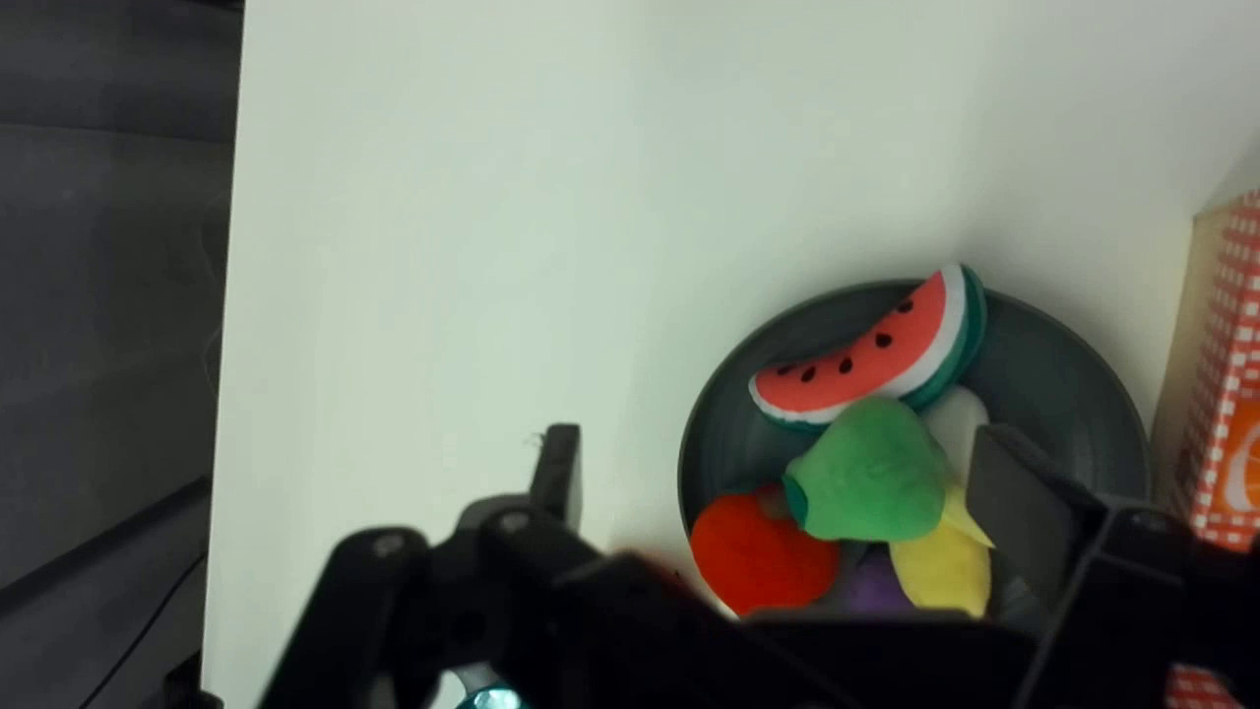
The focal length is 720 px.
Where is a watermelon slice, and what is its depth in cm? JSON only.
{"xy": [912, 355], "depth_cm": 35.5}
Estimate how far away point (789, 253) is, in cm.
42.5
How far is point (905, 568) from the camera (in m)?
0.375
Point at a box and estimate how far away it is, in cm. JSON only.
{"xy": [1205, 436], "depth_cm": 31.8}
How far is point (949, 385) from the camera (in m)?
0.359
